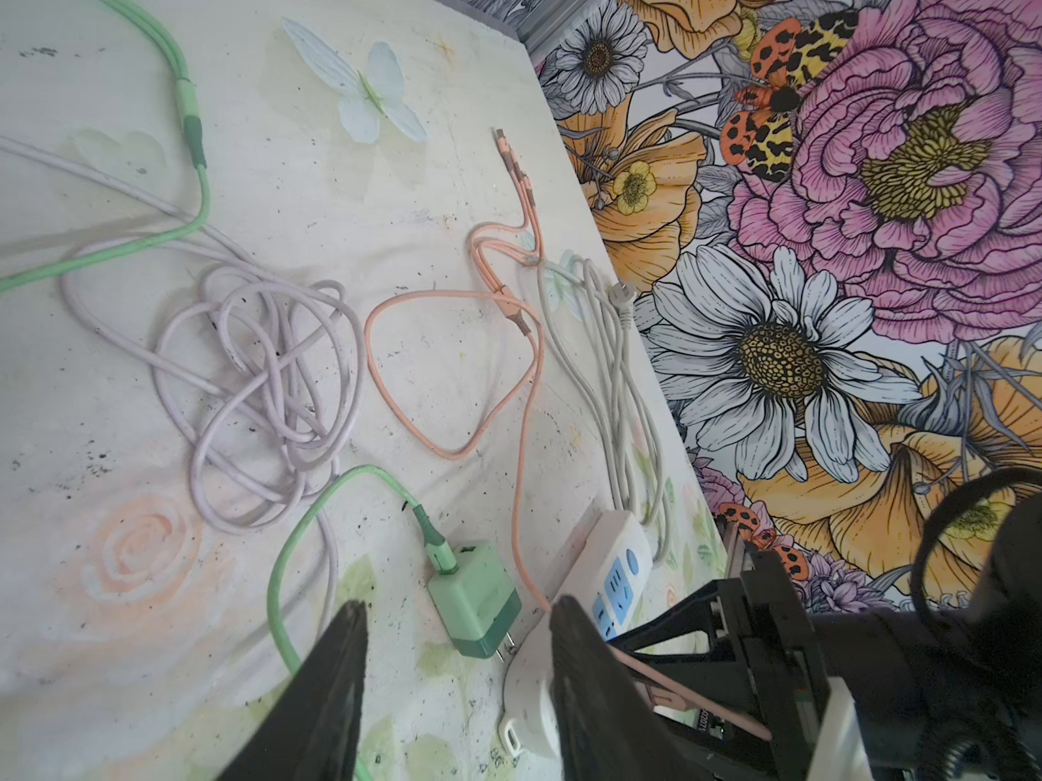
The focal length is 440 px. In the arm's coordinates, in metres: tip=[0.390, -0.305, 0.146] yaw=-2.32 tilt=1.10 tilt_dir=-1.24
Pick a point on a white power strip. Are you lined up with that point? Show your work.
White power strip: at (605, 581)
Spot straight below the gripper: (238, 614)
Gap right in the picture ≈ 0.246 m
Gap up in the picture ≈ 0.014 m
Picture right, in the arm's axes = (cos(yaw), sin(yaw)) = (cos(-2.32), sin(-2.32)) = (-0.681, -0.732)
Picture up, in the arm's axes = (-sin(yaw), cos(yaw)) = (0.732, -0.681)
Move = gap right × picture right + gap up × picture up = 0.246 × (-0.681, -0.732) + 0.014 × (0.732, -0.681) = (-0.157, -0.190) m
Goal = tip + move = (0.390, -0.305) + (-0.157, -0.190) = (0.233, -0.495) m
Distance to move = √((-0.157)² + (-0.190)²) = 0.246 m
Lined up (within 0.02 m)? 0.246 ≥ 0.02, so no
